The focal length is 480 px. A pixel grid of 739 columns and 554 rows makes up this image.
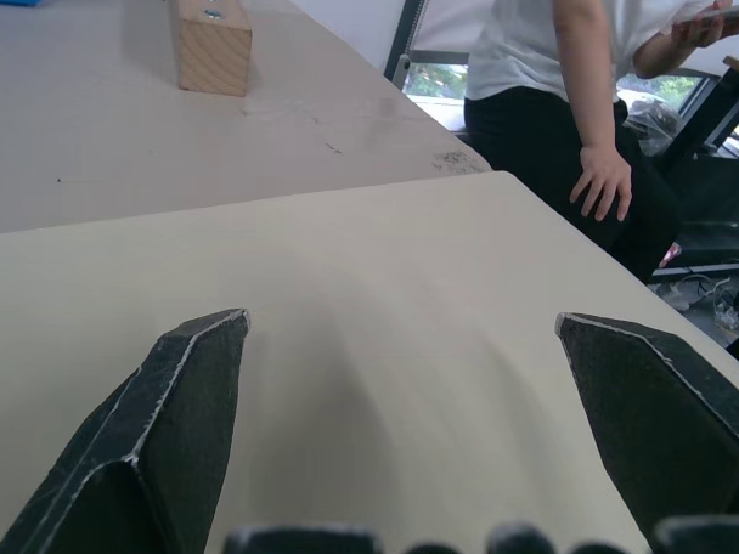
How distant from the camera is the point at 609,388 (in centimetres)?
8.4

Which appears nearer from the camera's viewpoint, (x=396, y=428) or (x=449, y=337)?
(x=396, y=428)

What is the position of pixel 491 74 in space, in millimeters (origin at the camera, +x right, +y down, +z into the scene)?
(242, -401, 943)

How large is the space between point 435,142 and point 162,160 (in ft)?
0.576

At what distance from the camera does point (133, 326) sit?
0.392 ft

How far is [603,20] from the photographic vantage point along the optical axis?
2.622 feet

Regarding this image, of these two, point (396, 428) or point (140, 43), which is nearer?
point (396, 428)

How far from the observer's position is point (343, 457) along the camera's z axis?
0.359ft

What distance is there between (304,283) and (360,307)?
0.74 inches

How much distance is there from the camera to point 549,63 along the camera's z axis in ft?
2.979

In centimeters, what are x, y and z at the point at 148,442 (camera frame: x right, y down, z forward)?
(-2.7, 2.1, 5.9)

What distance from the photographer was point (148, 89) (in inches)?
8.65

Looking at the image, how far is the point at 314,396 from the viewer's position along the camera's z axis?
0.119 m

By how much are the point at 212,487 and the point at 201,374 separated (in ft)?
0.059

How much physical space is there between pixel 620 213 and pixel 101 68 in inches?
33.69

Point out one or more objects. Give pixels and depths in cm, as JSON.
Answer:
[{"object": "person", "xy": [580, 91], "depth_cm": 82.0}]

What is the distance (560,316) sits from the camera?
102 millimetres

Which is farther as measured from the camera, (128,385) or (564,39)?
(564,39)
